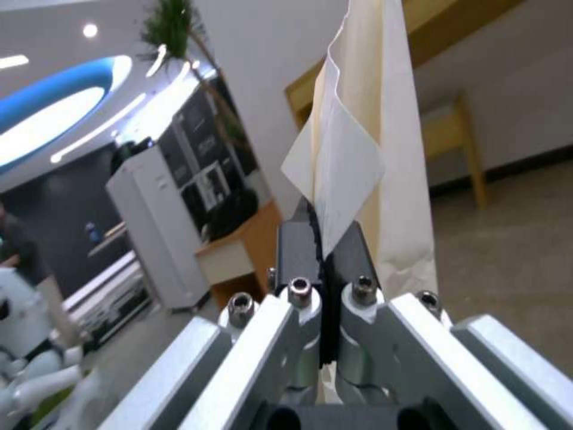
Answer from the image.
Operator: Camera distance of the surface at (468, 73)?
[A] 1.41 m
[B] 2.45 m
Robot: A
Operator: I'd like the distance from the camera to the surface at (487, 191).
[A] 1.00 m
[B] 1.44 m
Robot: B
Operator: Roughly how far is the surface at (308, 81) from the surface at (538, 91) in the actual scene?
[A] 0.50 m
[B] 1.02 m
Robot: B
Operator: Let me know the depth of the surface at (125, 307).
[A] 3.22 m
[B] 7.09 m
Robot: A
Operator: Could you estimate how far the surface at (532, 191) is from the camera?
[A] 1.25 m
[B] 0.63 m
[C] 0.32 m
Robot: A
